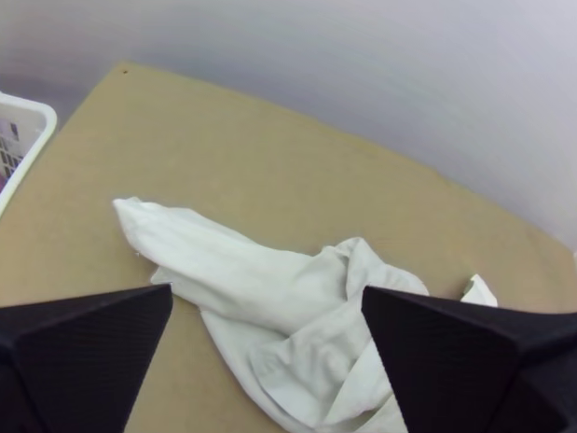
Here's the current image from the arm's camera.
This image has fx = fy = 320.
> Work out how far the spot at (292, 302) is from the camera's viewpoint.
It's about 27.7 cm away.
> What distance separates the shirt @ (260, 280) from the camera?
Roughly 27.4 cm from the viewpoint.
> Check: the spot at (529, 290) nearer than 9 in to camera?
No
